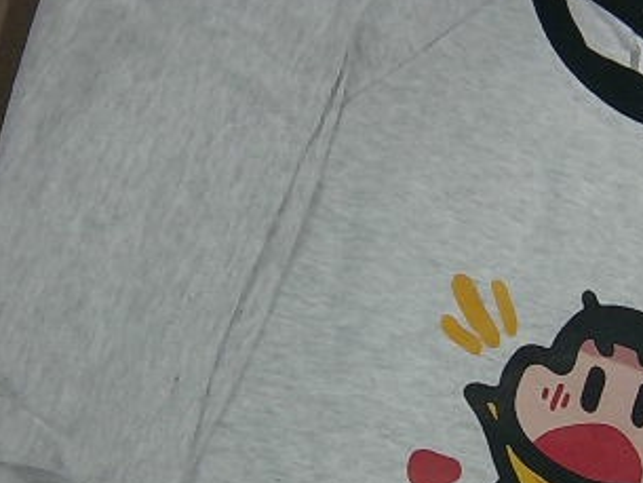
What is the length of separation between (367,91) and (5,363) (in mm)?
174

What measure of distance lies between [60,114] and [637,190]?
25.6 cm

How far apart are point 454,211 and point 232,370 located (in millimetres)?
116

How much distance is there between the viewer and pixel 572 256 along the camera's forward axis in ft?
1.37

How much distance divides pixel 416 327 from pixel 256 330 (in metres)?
0.07

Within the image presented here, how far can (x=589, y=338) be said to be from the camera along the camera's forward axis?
41.1cm

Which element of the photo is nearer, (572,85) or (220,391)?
(220,391)

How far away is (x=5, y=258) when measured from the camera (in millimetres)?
314

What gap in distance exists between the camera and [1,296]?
31.1 cm

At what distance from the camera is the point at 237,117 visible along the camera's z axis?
1.195 ft

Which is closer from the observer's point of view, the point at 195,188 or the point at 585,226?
the point at 195,188

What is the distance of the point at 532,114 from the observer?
1.397ft

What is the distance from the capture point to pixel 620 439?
1.335 ft

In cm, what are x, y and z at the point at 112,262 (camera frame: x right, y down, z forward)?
(-6.9, 0.7, 33.0)

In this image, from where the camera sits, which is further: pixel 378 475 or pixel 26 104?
pixel 378 475

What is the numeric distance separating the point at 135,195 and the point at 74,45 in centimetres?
5.3

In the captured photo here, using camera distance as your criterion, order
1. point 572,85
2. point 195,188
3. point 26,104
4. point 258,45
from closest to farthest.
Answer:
point 26,104 → point 195,188 → point 258,45 → point 572,85

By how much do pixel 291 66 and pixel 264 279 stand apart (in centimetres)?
8.4

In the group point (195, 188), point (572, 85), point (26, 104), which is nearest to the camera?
point (26, 104)

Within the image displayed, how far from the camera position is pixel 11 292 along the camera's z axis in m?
0.31

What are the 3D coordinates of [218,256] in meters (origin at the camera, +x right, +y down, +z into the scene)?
(-0.036, 0.005, 0.348)

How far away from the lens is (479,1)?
1.398 feet

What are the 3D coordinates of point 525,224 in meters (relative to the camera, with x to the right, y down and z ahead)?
(0.086, -0.007, 0.411)
